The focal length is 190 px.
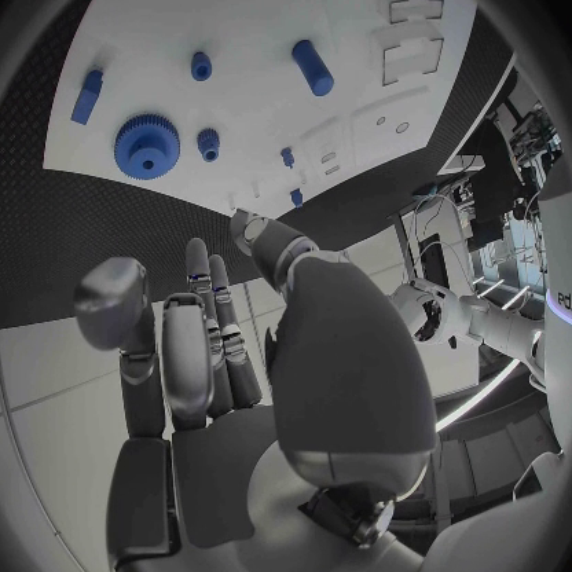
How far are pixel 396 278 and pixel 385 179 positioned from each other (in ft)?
3.551

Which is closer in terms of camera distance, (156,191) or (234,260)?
(156,191)

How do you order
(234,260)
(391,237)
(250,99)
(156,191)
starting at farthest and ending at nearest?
(391,237), (234,260), (156,191), (250,99)

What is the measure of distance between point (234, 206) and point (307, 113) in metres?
0.176

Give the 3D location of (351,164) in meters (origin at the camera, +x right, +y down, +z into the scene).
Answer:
(0.114, -0.167, 0.288)

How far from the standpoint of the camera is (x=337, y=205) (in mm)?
487

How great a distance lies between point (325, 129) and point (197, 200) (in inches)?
7.43

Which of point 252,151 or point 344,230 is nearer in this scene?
point 252,151

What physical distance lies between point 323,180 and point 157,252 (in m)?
0.349

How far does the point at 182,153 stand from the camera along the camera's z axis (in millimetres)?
156

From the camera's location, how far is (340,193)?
0.416m

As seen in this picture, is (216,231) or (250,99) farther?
(216,231)

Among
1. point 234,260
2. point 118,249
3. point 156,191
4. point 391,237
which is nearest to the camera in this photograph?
point 156,191

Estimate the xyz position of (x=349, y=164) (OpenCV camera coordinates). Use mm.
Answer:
(112, -167, 289)

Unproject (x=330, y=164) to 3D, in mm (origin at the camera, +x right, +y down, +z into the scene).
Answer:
(74, -156, 274)

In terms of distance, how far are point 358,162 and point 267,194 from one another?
16.5 centimetres

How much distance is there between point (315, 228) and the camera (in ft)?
2.036

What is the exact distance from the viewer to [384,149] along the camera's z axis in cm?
26.2

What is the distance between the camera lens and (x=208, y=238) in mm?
381

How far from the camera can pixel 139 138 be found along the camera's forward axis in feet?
0.341

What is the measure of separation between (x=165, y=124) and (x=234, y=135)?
7.3 centimetres

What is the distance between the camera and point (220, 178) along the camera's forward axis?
221 mm

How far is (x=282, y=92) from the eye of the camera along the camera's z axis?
5.51 inches
